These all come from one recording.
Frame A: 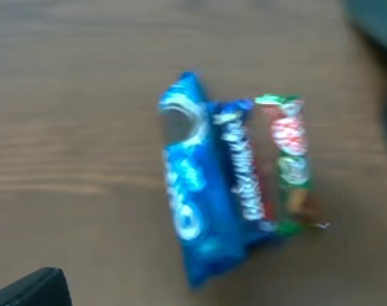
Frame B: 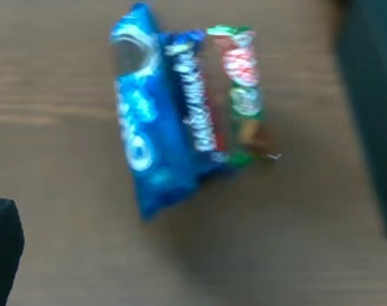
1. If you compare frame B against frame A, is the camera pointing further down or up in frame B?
down
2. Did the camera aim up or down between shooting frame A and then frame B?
down
